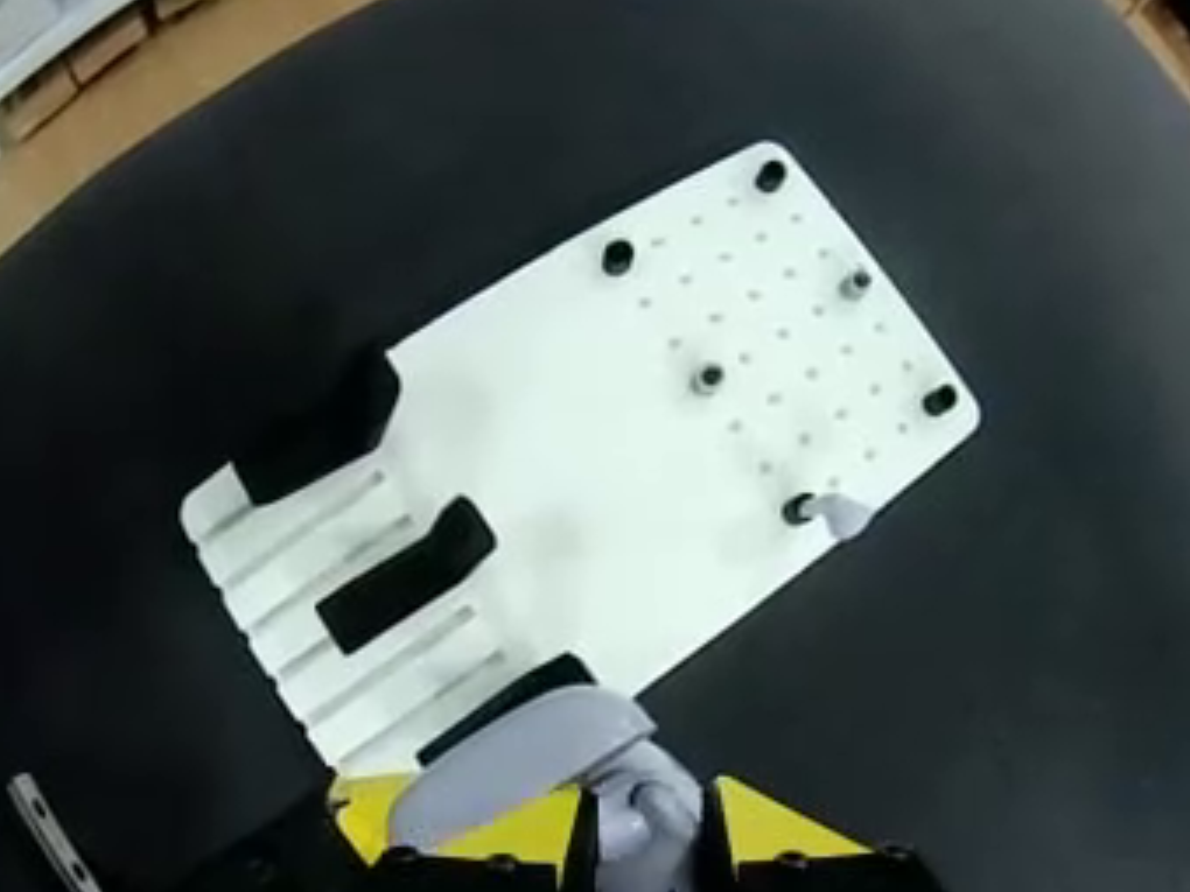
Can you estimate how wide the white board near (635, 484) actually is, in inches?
6.1 in
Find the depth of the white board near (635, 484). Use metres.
0.272 m
